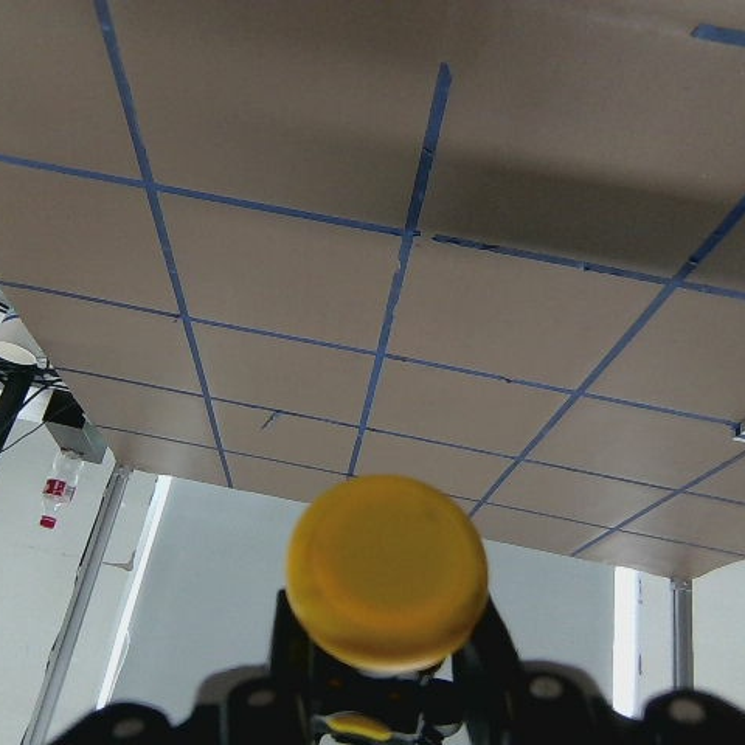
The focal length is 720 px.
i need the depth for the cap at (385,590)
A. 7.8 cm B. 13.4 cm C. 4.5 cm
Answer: B. 13.4 cm
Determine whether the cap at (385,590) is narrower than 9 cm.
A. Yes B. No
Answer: A. Yes
